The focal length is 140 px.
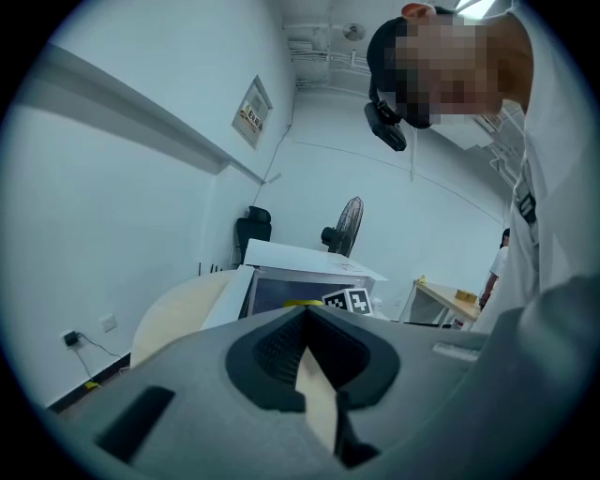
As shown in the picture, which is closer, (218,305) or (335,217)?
(218,305)

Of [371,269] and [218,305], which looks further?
[371,269]

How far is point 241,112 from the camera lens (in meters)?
0.85

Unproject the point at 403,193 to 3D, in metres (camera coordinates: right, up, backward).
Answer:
(1.280, 0.553, -1.543)

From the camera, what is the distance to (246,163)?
1126mm

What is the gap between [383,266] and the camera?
1644 millimetres

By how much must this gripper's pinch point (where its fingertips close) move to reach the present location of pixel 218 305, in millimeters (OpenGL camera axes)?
(-103, -24, -26)

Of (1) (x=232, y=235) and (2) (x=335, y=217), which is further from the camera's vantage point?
(2) (x=335, y=217)

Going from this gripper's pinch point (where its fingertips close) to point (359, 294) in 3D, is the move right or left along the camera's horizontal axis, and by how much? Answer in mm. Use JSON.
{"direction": "right", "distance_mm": 111}

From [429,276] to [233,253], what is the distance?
102.17 inches

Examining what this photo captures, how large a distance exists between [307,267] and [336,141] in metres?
1.83

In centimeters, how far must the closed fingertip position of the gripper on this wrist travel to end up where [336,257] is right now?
49.0

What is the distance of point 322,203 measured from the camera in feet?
5.44

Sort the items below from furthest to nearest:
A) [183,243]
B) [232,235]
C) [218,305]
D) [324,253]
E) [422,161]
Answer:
[422,161] > [232,235] > [183,243] > [324,253] > [218,305]

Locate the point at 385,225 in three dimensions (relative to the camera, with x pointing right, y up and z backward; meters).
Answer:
(1.020, 0.141, -1.602)

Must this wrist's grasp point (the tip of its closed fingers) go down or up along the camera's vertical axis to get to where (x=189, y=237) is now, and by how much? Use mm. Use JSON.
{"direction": "up", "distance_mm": 47}

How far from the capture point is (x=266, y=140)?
1.31m

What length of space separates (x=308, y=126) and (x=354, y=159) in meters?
0.76

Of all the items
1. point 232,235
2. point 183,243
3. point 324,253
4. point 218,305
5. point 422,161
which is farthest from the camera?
point 422,161

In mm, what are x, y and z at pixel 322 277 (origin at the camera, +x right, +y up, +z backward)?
(50, -102, -348)

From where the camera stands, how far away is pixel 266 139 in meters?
1.30

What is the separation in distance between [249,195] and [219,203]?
43.2cm

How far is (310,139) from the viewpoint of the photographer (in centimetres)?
160.7

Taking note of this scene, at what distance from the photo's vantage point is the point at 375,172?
61.47 inches

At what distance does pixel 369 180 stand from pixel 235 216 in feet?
5.19

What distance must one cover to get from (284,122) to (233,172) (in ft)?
3.55

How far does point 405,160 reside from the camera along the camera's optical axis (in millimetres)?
1496
